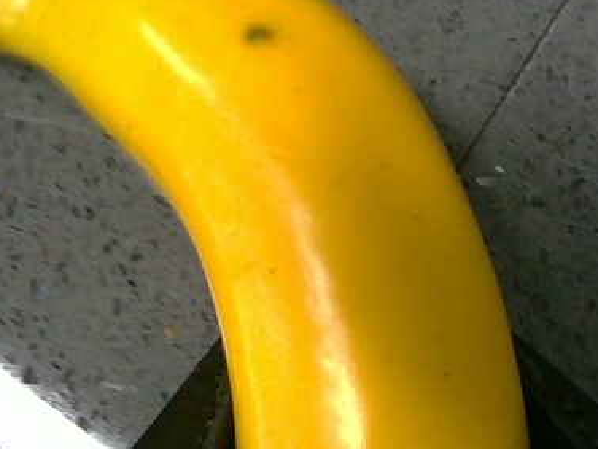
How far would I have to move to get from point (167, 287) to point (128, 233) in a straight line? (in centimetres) Roughly 1.3 cm.
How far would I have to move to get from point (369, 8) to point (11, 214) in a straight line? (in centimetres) Roughly 8.0 cm.
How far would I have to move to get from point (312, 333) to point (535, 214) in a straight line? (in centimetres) Roughly 6.7 cm.
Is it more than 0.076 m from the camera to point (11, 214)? Yes.
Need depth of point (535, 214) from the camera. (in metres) Roughly 0.119 m.
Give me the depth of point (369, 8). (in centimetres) Roughly 12.6 cm.
